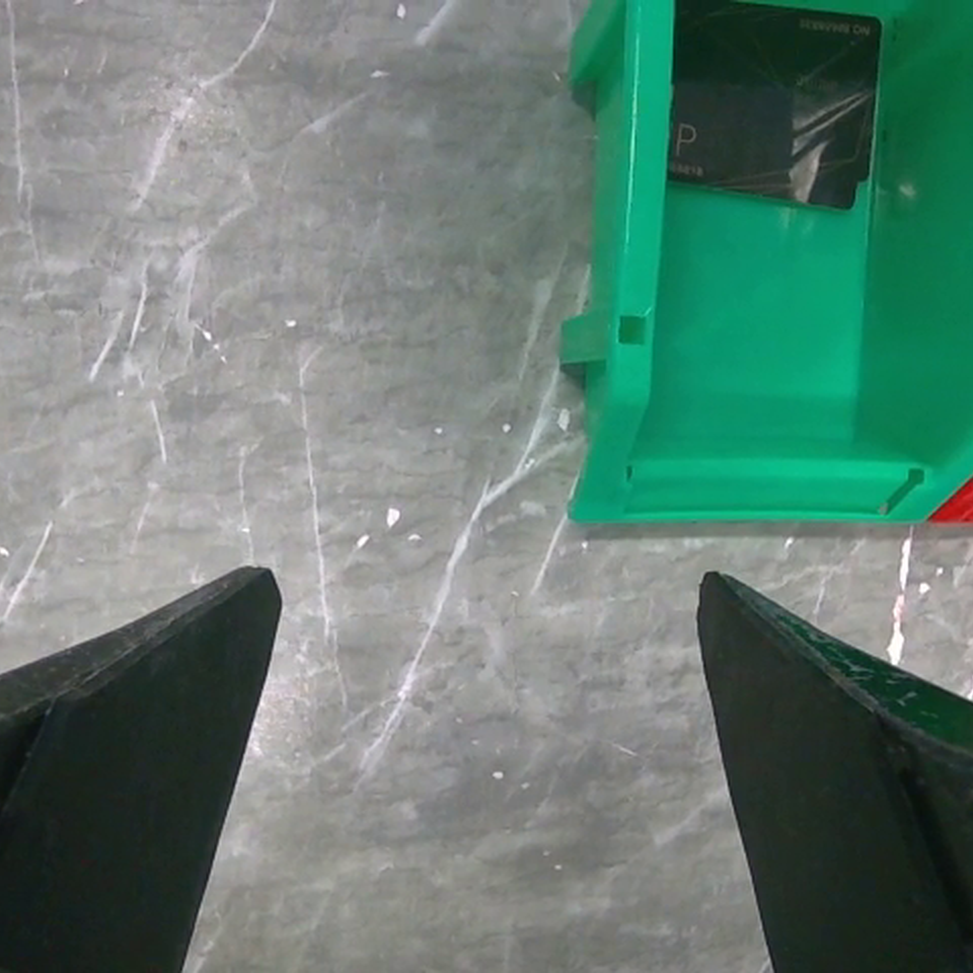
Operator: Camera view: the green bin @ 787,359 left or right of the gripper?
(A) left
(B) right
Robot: (B) right
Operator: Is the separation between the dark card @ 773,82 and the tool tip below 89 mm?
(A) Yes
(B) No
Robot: (B) No
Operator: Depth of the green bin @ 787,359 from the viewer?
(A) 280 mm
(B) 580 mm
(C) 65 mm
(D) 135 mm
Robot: (A) 280 mm
